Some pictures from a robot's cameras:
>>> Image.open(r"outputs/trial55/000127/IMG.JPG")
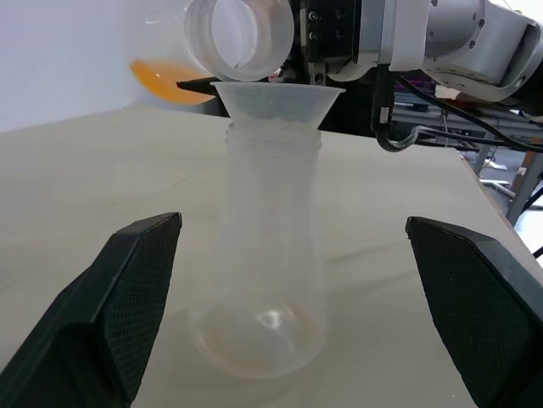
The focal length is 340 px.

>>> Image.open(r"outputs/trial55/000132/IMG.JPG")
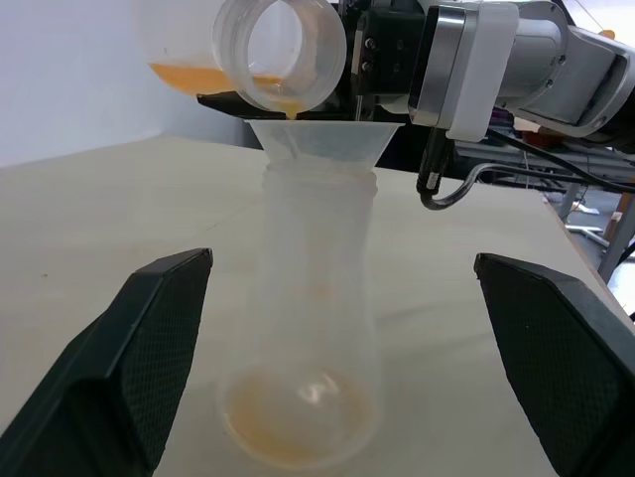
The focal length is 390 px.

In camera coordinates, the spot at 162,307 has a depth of 69 mm.
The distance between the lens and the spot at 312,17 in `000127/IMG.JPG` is 166 mm.
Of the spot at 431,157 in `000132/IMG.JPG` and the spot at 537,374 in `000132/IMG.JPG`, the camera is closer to the spot at 537,374 in `000132/IMG.JPG`.
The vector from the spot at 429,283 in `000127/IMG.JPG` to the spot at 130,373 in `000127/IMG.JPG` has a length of 74 mm.
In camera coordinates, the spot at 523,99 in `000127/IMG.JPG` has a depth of 251 mm.
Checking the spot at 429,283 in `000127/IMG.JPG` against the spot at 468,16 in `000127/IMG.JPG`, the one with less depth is the spot at 429,283 in `000127/IMG.JPG`.
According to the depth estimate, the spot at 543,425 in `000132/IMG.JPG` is 70 mm from the camera.
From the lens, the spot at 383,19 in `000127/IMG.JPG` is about 162 mm away.
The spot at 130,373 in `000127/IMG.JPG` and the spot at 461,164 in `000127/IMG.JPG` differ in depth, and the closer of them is the spot at 130,373 in `000127/IMG.JPG`.
